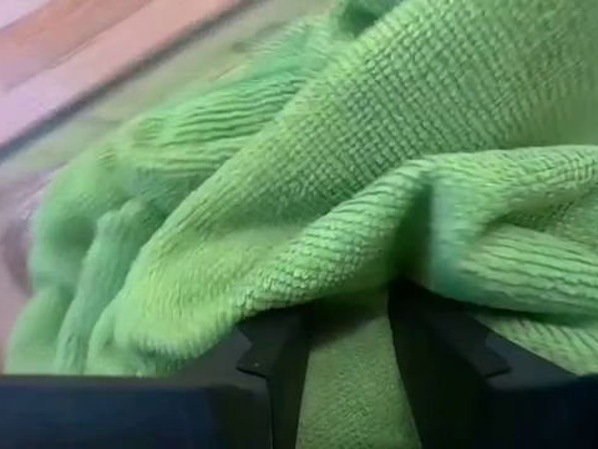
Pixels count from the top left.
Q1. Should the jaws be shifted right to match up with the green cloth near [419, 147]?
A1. Yes.

